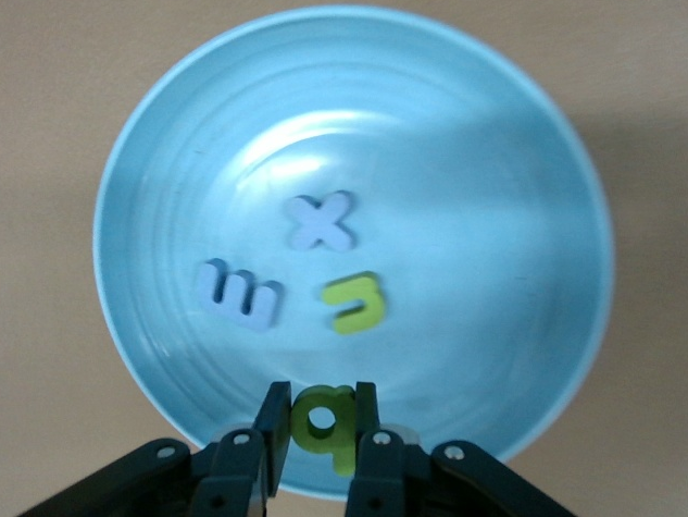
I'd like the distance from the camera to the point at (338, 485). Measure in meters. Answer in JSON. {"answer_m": 0.191}
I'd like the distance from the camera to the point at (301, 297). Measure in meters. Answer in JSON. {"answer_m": 0.190}
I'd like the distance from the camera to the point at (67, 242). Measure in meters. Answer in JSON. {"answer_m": 0.202}
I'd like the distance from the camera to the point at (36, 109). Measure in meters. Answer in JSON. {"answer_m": 0.186}
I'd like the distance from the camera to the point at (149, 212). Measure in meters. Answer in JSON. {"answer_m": 0.179}
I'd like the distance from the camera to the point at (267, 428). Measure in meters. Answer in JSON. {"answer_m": 0.126}
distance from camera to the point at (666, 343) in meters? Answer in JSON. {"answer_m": 0.179}
